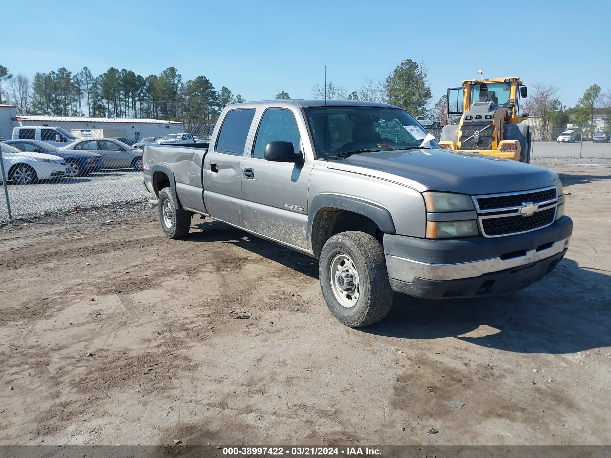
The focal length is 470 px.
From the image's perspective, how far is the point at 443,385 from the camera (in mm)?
3279

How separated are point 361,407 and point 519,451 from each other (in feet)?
3.07

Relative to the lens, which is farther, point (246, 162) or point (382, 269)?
point (246, 162)

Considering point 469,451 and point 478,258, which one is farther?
point 478,258

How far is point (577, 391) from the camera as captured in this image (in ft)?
10.4

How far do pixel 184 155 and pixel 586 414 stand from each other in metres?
5.55

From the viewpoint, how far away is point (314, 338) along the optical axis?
159 inches

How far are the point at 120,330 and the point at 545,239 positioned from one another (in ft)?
12.4

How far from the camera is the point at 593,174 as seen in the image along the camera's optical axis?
18141 mm

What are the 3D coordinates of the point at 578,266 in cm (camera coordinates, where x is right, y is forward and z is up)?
(339, 581, -46)

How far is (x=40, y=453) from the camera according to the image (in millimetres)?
2680

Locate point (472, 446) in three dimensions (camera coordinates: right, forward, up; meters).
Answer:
(0.94, 2.65, -1.23)

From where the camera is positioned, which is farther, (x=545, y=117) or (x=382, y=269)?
(x=545, y=117)

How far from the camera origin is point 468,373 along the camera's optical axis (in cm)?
343

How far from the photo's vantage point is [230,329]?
14.0ft

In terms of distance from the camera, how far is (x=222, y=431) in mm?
2834

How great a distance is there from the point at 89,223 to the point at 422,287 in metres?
7.70

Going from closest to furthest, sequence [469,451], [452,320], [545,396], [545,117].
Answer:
[469,451], [545,396], [452,320], [545,117]

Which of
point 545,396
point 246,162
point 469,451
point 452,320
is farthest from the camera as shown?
point 246,162

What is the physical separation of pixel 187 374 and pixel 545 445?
94.2 inches

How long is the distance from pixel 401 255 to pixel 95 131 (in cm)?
4837

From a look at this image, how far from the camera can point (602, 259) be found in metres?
6.09

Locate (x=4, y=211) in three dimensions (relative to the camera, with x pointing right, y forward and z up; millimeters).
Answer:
(-6471, 10078, 374)
